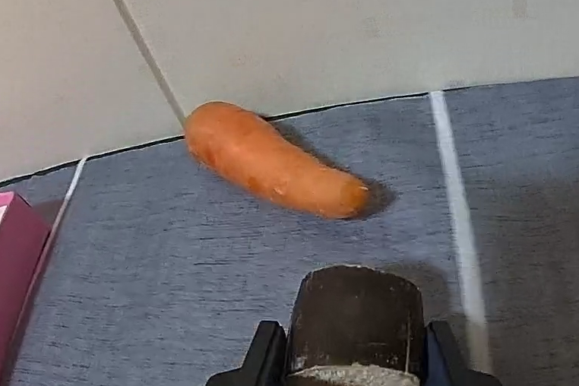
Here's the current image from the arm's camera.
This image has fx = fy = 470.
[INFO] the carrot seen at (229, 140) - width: 24 mm.
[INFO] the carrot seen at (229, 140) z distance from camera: 180 mm.
